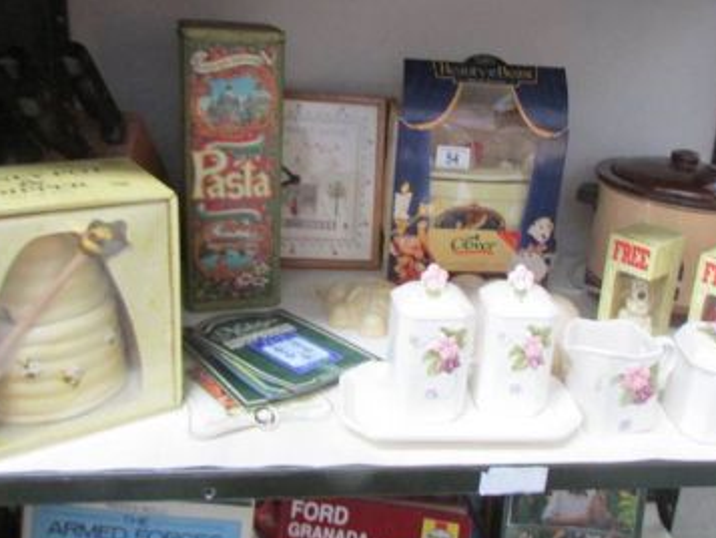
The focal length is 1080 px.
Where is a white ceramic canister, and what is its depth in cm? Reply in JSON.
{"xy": [432, 346], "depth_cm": 100.6}
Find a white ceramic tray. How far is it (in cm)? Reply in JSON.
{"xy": [468, 428], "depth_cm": 103.1}
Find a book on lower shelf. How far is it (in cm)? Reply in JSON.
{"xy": [137, 528], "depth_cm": 115.7}
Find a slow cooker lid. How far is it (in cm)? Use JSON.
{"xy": [682, 181], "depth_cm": 123.2}
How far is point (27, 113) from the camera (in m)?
1.042
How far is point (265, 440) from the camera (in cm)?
100.6
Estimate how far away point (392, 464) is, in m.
0.997
